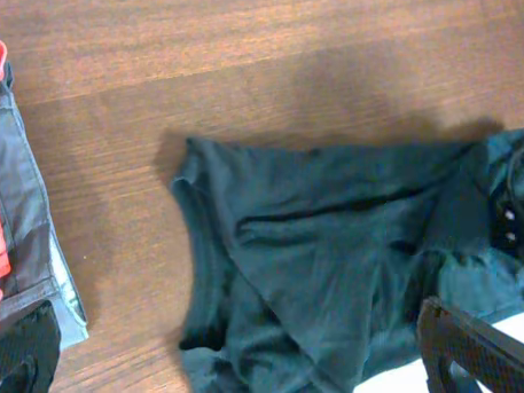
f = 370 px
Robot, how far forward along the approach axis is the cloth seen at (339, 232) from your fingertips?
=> About 25.5 cm
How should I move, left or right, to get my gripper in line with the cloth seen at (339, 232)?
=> Right
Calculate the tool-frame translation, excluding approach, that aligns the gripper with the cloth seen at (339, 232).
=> Right by 10.3 cm, down by 13.8 cm
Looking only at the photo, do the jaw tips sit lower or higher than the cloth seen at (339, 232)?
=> Lower
